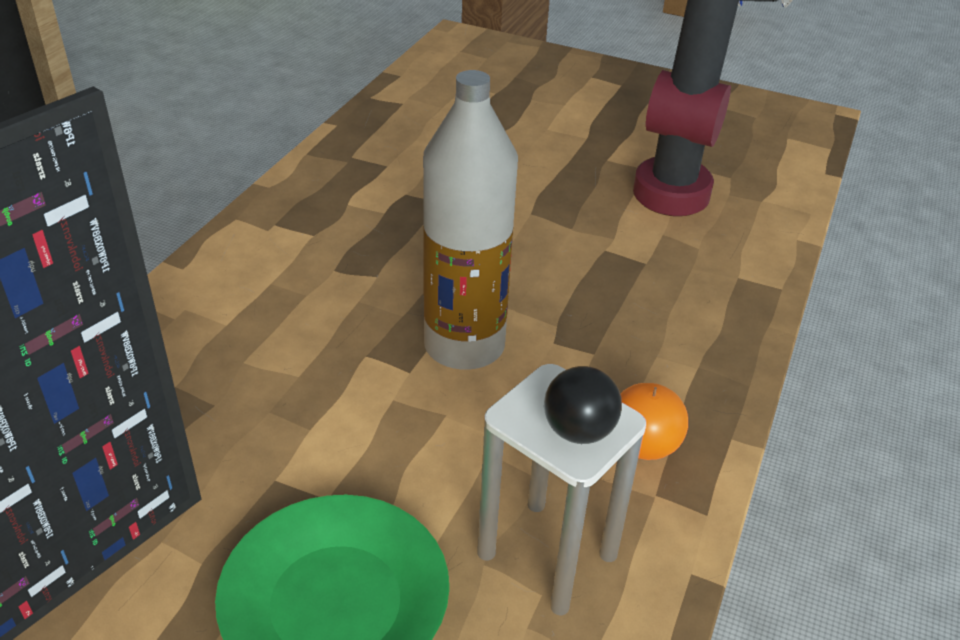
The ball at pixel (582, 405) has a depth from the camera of 67cm.
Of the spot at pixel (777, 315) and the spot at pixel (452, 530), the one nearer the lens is the spot at pixel (452, 530).
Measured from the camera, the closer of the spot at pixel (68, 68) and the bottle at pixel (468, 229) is the bottle at pixel (468, 229).
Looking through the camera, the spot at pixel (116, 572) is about 81cm away.
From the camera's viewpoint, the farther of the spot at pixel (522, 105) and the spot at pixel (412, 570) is the spot at pixel (522, 105).
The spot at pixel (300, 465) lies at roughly 91cm from the camera.
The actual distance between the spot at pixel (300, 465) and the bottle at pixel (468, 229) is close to 27cm.
